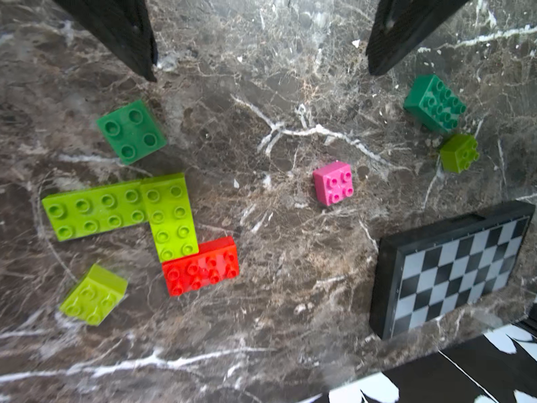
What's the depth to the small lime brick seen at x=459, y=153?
0.269 metres

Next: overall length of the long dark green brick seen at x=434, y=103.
0.066 metres

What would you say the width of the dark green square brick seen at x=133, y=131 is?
0.033 metres

